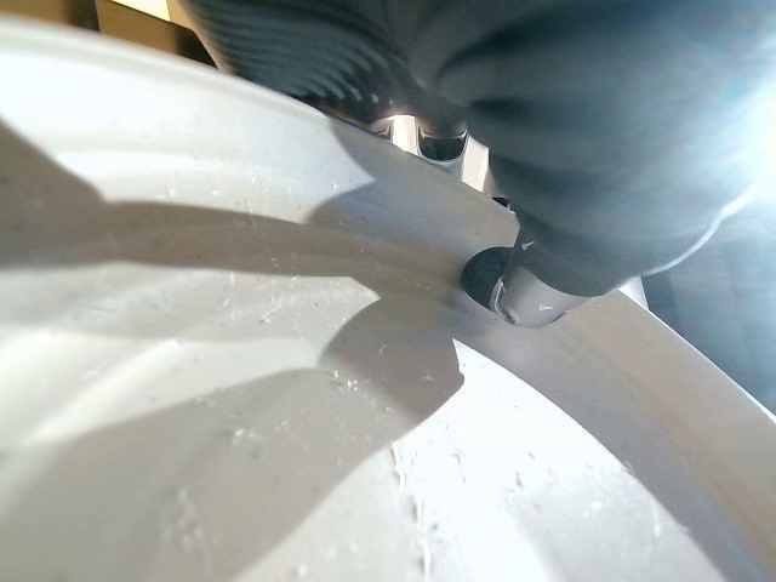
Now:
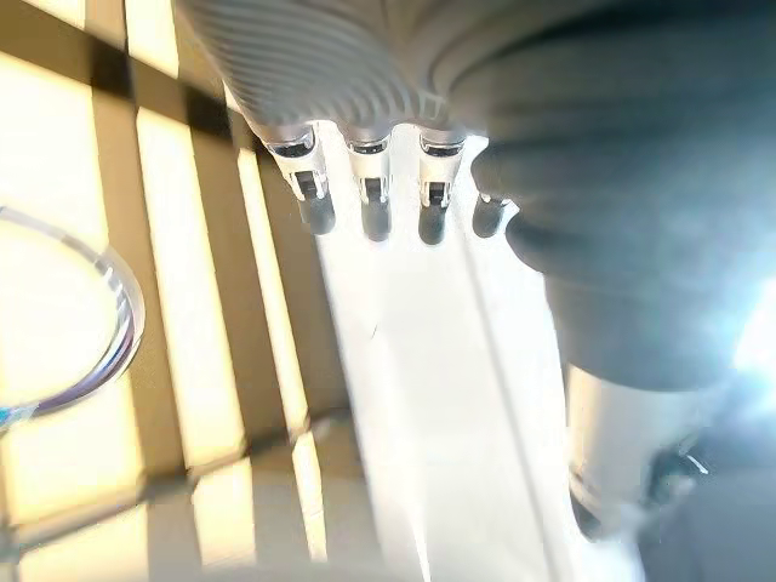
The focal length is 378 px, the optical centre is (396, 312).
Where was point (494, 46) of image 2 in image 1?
on the gripper
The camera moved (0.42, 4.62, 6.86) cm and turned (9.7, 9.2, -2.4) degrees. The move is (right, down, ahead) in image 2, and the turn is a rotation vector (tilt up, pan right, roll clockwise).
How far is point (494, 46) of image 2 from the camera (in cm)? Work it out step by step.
In image 1: it moves with the camera, so can't triangulate
Depth ≈ 5.9 cm
